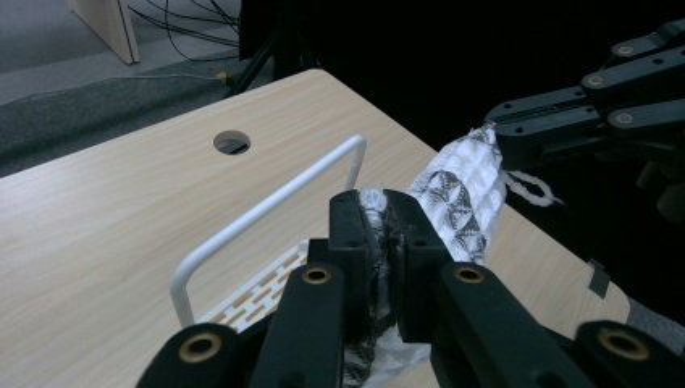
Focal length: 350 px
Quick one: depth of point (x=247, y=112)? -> 0.52 m
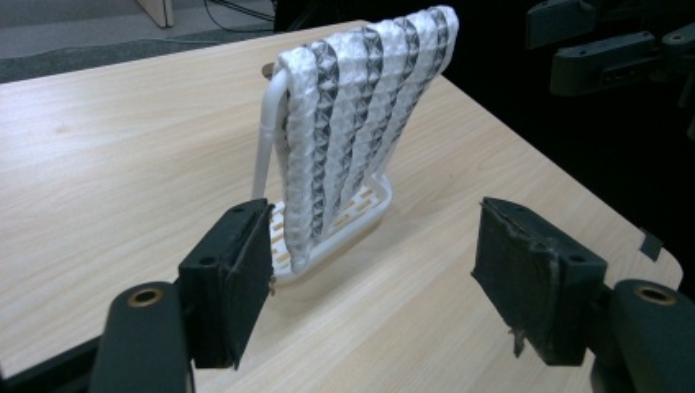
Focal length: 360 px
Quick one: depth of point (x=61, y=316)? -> 0.24 m
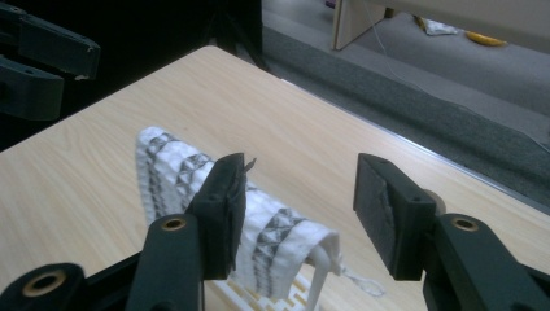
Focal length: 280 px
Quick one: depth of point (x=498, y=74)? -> 1.56 m
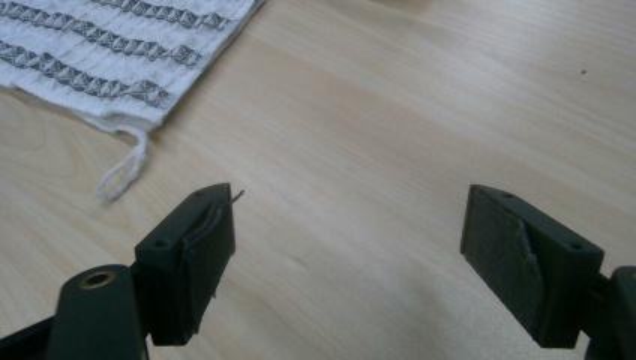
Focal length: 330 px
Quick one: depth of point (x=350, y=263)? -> 0.13 m
